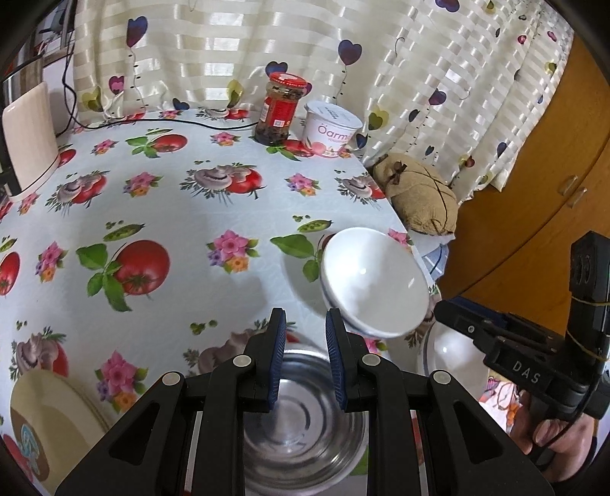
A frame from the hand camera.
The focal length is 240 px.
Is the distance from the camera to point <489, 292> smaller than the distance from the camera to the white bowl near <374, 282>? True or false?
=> false
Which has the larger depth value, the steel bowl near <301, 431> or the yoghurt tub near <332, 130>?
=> the yoghurt tub
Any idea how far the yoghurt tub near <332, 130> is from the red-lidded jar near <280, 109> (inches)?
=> about 4 inches
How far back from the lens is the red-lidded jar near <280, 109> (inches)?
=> about 13 inches
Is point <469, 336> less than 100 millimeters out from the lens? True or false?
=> false
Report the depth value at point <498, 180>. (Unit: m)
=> about 0.62 meters
